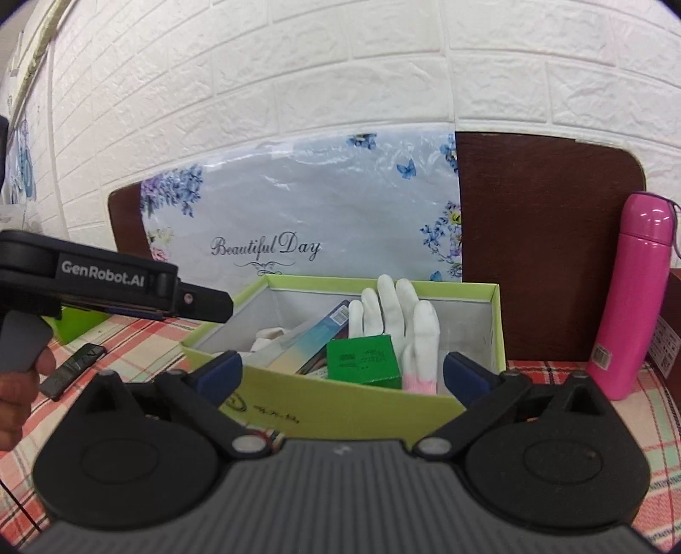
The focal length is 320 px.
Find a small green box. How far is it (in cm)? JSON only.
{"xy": [361, 360], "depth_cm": 27.4}
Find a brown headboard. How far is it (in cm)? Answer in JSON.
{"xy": [545, 246], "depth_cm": 27.1}
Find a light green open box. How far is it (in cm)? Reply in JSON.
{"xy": [340, 405], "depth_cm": 21.6}
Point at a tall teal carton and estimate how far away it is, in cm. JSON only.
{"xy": [314, 341], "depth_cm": 30.5}
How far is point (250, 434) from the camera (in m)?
0.06
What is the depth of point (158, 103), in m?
0.40
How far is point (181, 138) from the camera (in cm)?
41.0
